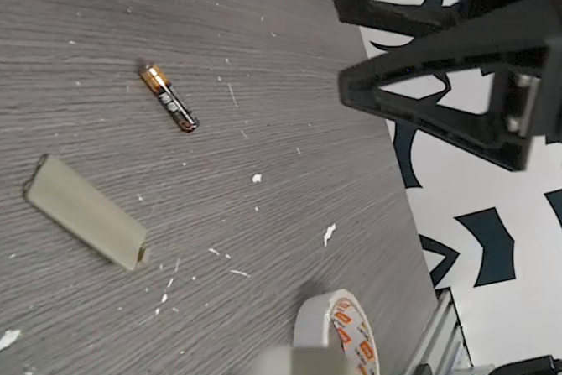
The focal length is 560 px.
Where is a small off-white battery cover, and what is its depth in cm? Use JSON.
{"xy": [58, 190], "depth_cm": 23.6}
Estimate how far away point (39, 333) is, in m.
0.21
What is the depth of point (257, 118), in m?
0.42
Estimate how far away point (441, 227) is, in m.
0.80
